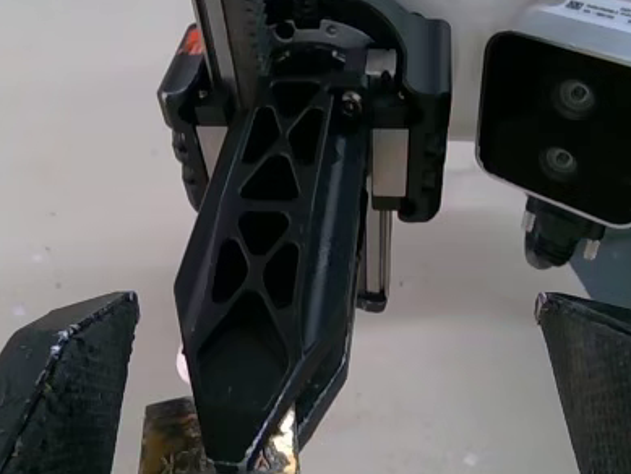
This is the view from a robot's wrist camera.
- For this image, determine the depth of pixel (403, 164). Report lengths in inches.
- Its depth is about 5.5 inches.
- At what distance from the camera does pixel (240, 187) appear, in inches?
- Roughly 4.4 inches.
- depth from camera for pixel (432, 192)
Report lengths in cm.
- About 14.5 centimetres from the camera.
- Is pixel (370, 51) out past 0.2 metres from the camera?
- no
